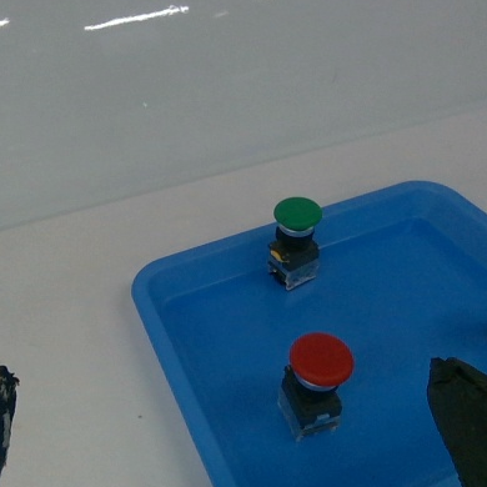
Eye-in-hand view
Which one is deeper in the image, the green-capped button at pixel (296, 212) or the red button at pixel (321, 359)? That's the green-capped button.
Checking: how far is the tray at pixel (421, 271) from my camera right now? That's 44.5 cm.
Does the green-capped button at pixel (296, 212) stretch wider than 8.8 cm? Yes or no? No
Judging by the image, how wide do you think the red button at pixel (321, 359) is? I'd estimate 3.7 cm.
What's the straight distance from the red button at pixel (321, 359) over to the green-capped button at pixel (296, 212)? Just about 14.0 cm.
